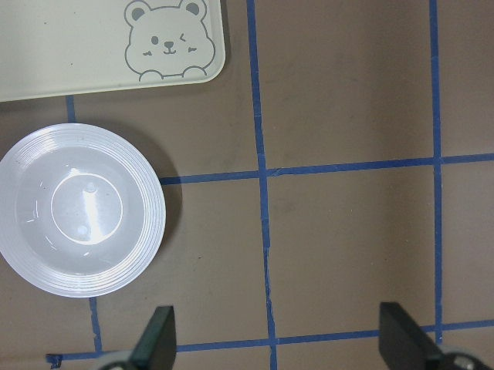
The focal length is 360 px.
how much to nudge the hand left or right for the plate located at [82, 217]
23.5 centimetres left.
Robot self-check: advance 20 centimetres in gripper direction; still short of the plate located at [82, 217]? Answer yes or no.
Yes.
